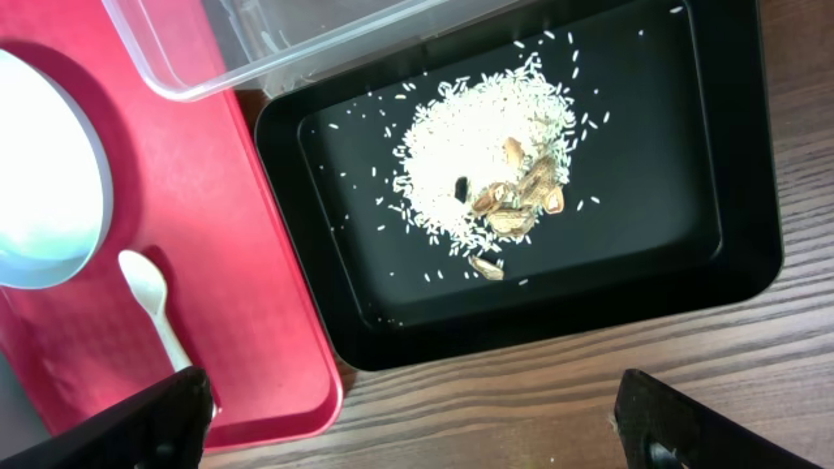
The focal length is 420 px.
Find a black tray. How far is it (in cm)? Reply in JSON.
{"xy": [667, 252], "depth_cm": 27.1}
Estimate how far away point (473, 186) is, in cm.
27.2
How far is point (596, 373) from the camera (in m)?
0.303
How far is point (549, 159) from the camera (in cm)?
26.1
